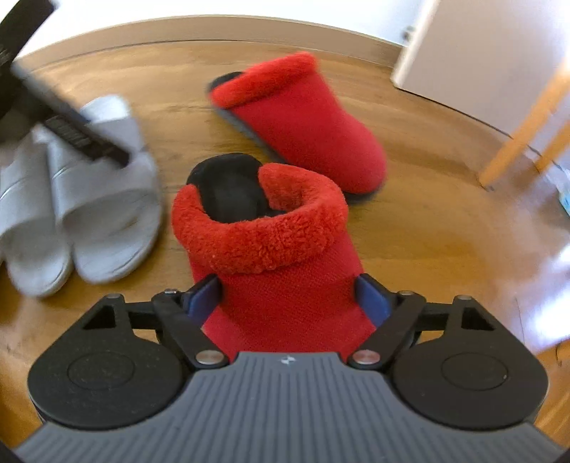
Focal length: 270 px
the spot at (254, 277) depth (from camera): 13.0 centimetres
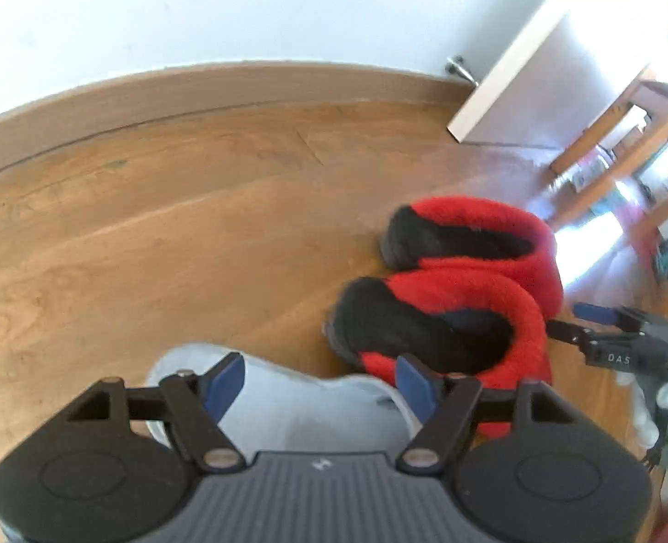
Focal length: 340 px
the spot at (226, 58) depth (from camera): 29.7 centimetres
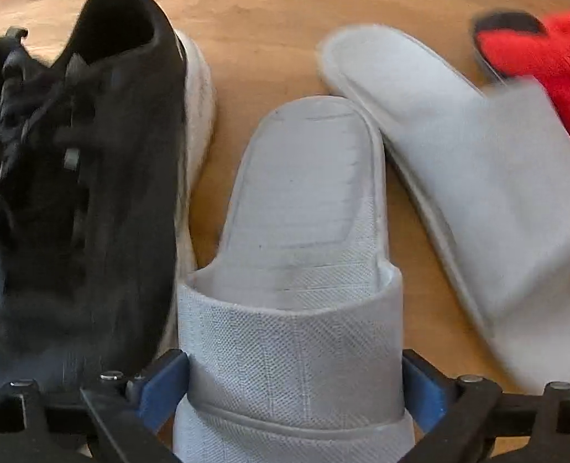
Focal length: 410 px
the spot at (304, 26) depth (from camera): 24.0 centimetres
